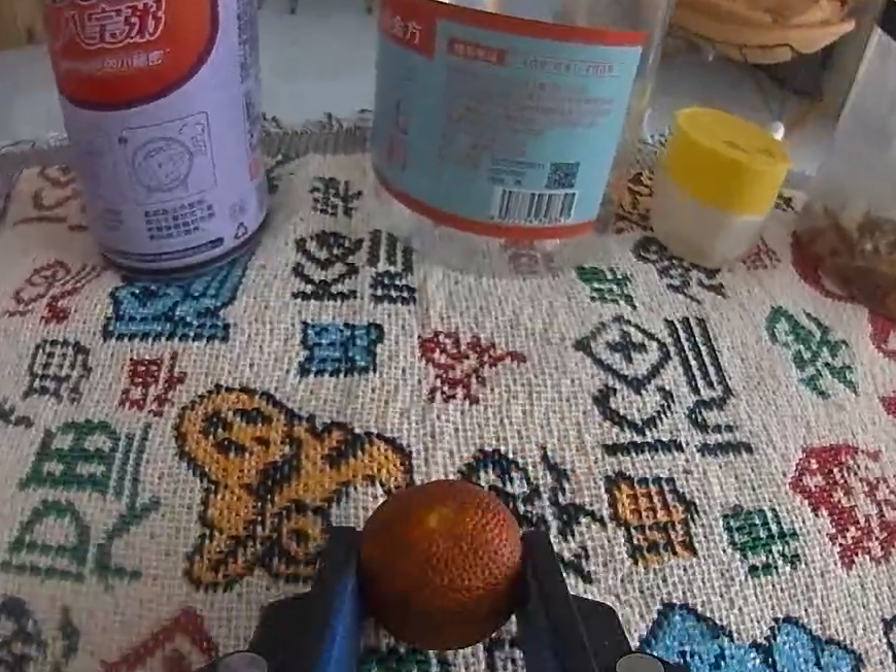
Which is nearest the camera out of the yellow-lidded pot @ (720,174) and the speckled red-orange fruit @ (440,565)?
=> The speckled red-orange fruit.
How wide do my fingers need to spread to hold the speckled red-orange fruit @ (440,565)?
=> 2.8 cm.
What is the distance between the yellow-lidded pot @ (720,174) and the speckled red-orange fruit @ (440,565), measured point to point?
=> 16.7 cm.
